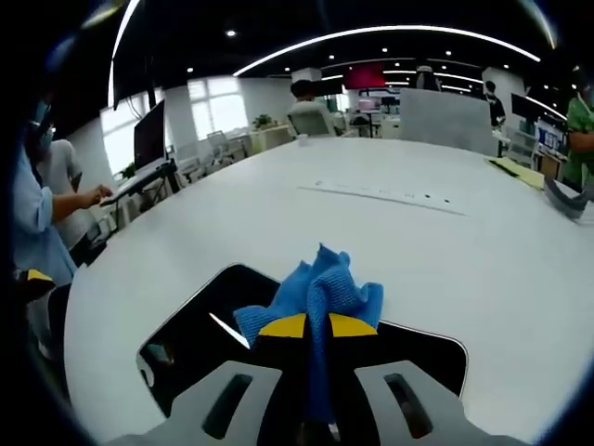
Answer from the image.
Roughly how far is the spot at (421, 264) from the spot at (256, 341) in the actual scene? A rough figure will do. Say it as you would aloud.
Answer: sixteen centimetres
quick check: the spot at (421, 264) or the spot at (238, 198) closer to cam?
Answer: the spot at (421, 264)
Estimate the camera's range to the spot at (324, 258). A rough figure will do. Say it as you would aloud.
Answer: fourteen centimetres
